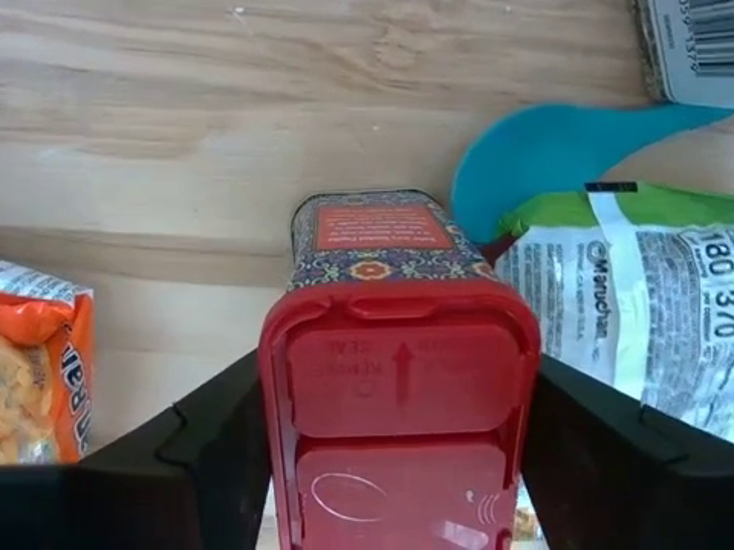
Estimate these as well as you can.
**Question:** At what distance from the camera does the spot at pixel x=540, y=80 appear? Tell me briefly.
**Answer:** Estimated at 14.5 centimeters.

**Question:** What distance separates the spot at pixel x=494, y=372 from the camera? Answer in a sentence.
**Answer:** I'd estimate 8.1 centimeters.

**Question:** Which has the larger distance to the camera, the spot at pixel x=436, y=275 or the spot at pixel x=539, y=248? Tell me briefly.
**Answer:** Looks like the spot at pixel x=539, y=248.

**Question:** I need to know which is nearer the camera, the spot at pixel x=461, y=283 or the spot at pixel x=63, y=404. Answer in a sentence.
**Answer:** That would be the spot at pixel x=461, y=283.

